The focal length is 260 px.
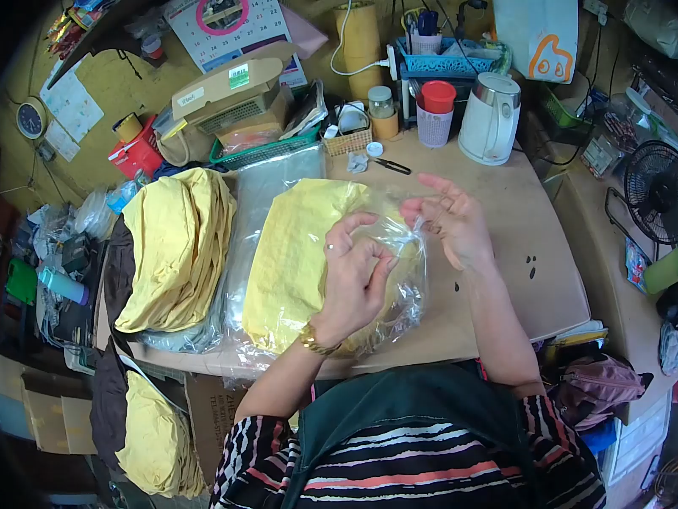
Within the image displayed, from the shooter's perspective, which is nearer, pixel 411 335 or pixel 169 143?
pixel 411 335

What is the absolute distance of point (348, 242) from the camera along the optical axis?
11.31 inches

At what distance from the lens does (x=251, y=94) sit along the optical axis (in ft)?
1.580

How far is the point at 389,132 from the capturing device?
63.7 centimetres

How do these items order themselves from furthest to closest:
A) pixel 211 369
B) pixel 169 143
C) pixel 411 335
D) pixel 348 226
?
pixel 169 143
pixel 211 369
pixel 411 335
pixel 348 226

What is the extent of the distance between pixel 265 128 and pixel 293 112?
0.132m

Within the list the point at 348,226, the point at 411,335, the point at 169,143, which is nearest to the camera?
the point at 348,226

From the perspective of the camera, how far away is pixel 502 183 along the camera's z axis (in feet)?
1.705

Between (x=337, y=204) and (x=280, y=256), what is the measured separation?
0.153m

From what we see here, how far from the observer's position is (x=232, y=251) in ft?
1.846

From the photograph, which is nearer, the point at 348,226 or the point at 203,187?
the point at 348,226

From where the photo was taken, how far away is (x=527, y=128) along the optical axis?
0.671m

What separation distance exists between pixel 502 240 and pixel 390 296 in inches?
12.61

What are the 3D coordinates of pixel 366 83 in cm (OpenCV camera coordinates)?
(6.6, -47.0, 60.3)

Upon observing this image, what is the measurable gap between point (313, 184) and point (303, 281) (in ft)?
0.727

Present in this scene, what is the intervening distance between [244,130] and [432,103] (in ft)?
1.569

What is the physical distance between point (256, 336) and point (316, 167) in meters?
0.418

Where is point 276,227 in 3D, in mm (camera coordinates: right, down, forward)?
(-134, -57, 549)

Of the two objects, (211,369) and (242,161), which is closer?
(211,369)

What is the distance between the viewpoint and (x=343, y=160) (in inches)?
25.64

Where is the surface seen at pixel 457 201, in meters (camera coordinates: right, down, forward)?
(0.143, -0.066, 0.292)

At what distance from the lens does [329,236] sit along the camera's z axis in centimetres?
29.9

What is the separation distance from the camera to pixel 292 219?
0.551 metres
